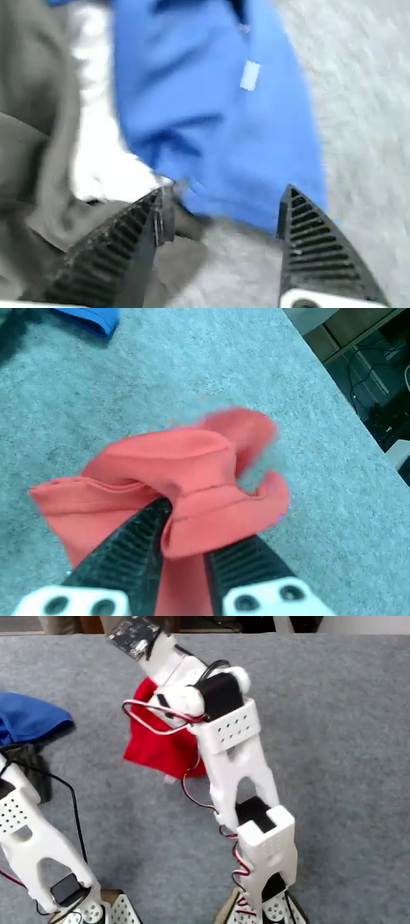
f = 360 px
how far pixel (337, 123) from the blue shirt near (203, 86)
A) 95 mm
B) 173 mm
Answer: A
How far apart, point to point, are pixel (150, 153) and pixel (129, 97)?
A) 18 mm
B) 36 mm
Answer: B
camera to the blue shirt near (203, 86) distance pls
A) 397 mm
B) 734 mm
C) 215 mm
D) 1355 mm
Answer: C
